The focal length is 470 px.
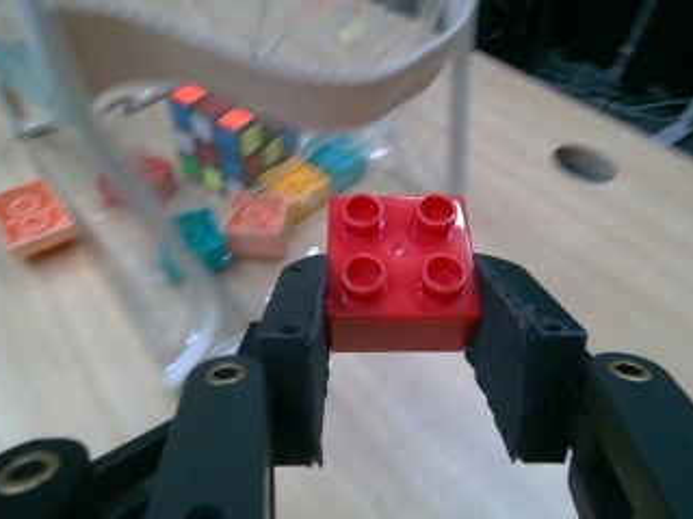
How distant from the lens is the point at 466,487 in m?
0.196

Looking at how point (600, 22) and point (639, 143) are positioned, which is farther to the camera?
point (600, 22)

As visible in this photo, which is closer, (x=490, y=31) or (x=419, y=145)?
(x=419, y=145)

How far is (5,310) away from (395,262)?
0.231 metres

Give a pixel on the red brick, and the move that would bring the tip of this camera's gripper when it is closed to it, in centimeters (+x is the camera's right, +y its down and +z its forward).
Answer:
[401,269], offset (-0.1, -0.5, -1.5)

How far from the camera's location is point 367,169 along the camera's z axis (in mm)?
337

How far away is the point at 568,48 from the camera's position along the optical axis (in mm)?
2034

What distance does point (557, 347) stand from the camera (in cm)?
6.7

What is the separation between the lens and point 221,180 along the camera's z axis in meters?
0.296

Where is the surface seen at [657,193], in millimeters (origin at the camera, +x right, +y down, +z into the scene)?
(234, -50, 346)

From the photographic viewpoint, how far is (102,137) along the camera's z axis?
12.1 cm

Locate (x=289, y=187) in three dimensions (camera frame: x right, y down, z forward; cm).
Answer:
(-3.4, -4.4, 28.7)

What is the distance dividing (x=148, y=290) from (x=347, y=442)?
132mm

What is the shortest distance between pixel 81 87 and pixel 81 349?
0.159 metres

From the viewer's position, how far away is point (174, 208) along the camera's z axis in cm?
29.7

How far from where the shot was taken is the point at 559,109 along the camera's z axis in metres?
0.421

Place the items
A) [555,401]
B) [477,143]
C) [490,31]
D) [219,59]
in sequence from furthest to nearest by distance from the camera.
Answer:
[490,31]
[477,143]
[219,59]
[555,401]

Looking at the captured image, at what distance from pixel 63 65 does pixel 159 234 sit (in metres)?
0.059
